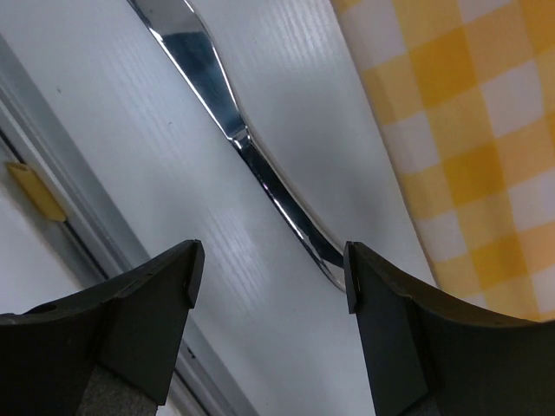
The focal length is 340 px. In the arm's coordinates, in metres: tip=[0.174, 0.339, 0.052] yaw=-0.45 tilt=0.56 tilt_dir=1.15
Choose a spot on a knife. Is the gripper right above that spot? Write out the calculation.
Knife: at (204, 78)
Where the gripper would land: (276, 218)
Error right in the picture ≈ -0.033 m
Error up in the picture ≈ 0.072 m
Picture right, in the arm's axes = (cos(yaw), sin(yaw)) = (cos(-0.45), sin(-0.45)) = (0.900, -0.435)
Picture up, in the arm's axes = (-sin(yaw), cos(yaw)) = (0.435, 0.900)
Move = error right × picture right + error up × picture up = -0.033 × (0.900, -0.435) + 0.072 × (0.435, 0.900) = (0.002, 0.079) m
Goal = tip + move = (0.174, 0.339) + (0.002, 0.079) = (0.176, 0.418) m
Distance to move = √(0.002² + 0.079²) = 0.079 m
Lined up (within 0.02 m)? 0.079 ≥ 0.02, so no
